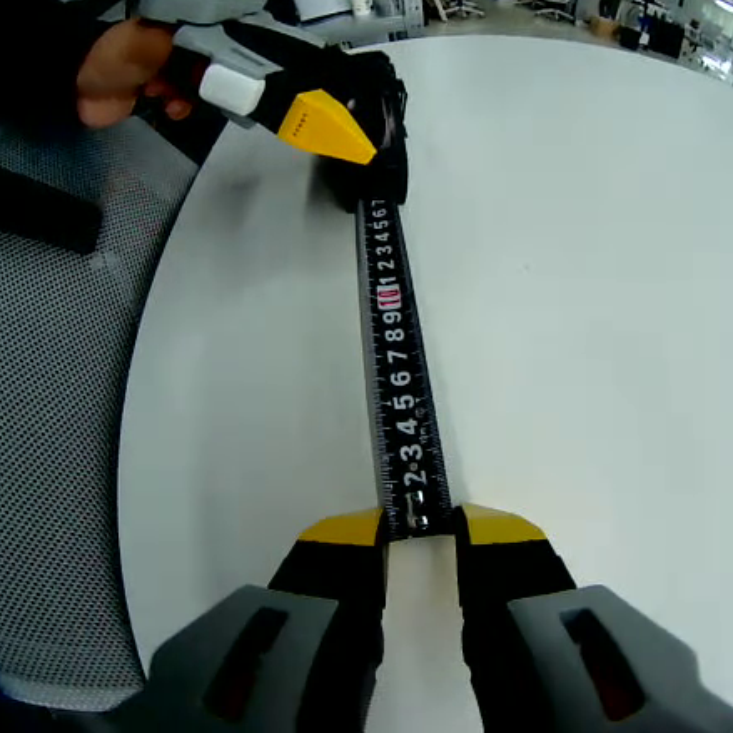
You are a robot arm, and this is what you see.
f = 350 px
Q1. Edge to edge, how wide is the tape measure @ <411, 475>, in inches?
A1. roughly 0.9 in

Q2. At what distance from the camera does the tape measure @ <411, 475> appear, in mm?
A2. roughly 121 mm

